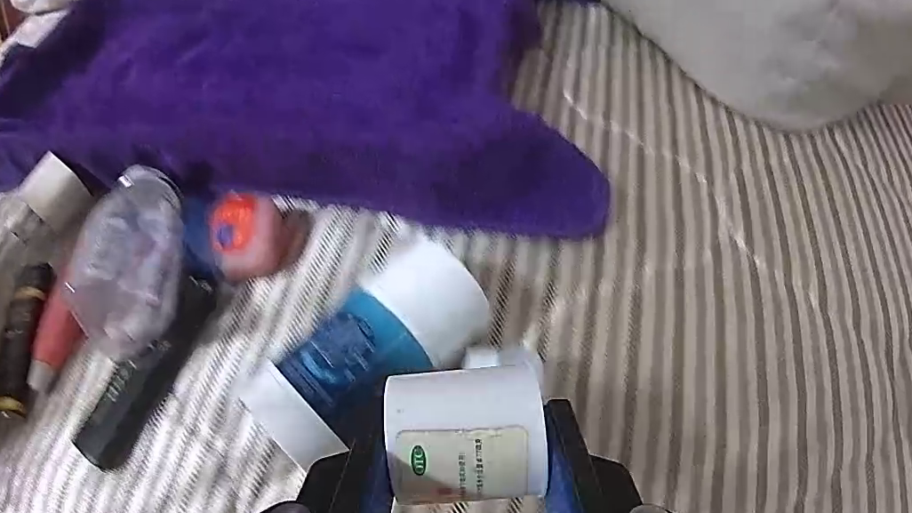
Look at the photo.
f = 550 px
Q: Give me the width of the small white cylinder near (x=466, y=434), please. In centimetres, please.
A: 3.1cm
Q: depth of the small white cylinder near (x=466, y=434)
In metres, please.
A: 0.103m
